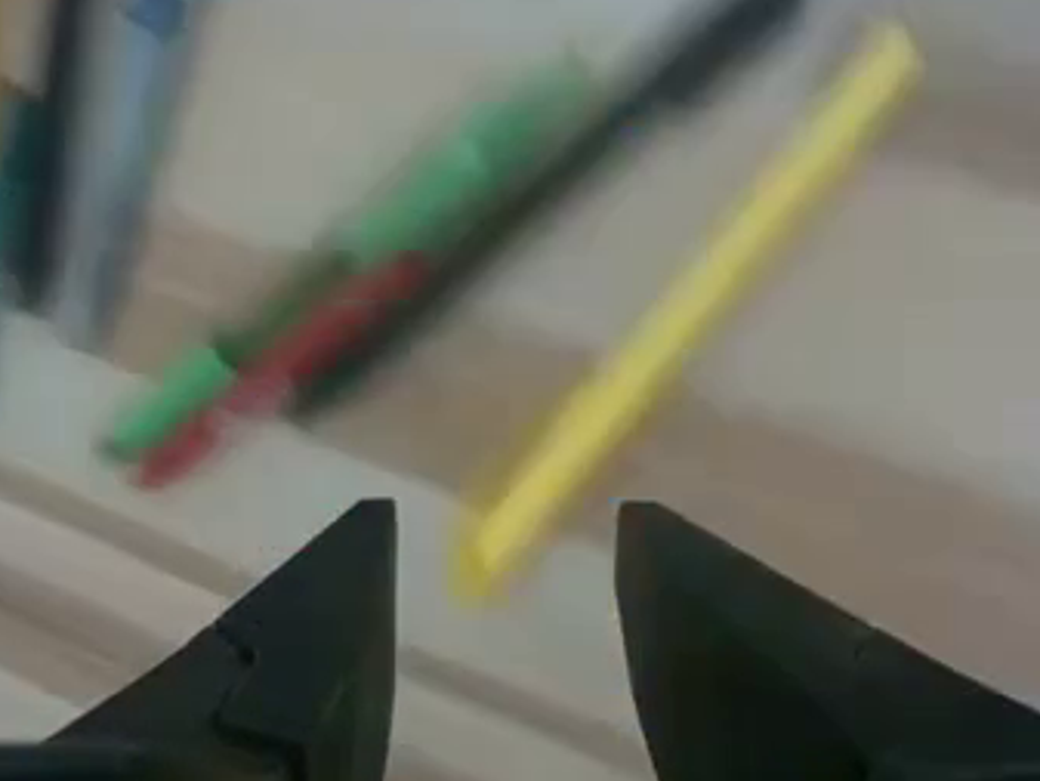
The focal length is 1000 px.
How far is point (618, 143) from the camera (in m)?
0.201
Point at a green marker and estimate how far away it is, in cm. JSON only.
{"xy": [353, 270], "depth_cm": 22.0}
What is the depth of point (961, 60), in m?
0.181
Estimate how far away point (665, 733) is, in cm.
9.0
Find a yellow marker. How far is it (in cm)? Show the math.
Pixel: (689, 316)
Opposite edges: (453, 586), (906, 35)
Size in pixels = √((906 - 453)² + (586 - 35)²) = 713 px
Real size ≈ 14.2 cm
Distance = focal length · real size / size in pixels = 1000 · 14.2 / 713 = 19.9 cm
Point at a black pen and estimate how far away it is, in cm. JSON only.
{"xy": [736, 23], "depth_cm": 19.2}
